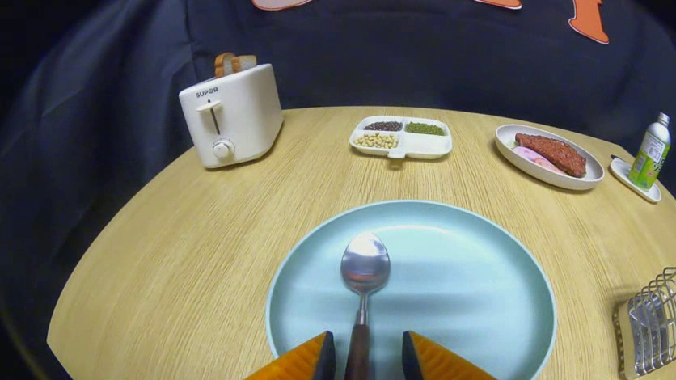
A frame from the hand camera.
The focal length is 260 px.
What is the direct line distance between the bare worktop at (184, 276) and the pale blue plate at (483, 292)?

27 cm.

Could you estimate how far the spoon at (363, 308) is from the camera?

16 cm.

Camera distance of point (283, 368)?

9 cm.

